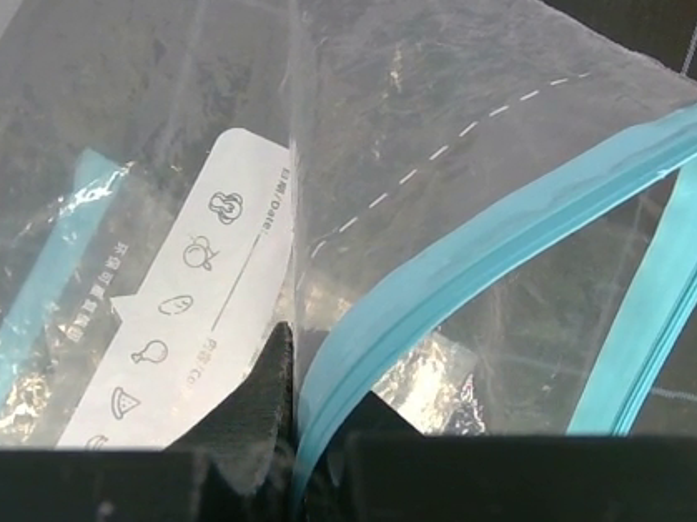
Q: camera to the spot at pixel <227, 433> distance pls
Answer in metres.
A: around 0.086 m
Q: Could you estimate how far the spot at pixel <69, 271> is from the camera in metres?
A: around 0.234 m
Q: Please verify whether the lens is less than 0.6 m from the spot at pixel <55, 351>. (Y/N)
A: Y
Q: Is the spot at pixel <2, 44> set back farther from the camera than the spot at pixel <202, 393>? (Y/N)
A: N
